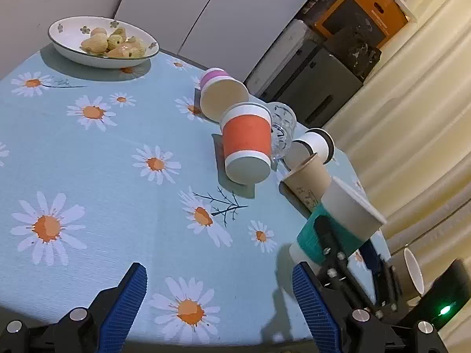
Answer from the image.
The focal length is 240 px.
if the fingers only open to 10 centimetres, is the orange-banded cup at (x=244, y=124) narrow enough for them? yes
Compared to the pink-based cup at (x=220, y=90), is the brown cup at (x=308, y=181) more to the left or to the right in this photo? right
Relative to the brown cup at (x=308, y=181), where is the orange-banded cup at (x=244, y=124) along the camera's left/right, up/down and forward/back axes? left: 9.4 centimetres, then up: 6.6 centimetres, then back: 3.7 centimetres
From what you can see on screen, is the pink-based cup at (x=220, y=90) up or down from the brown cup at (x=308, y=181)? up
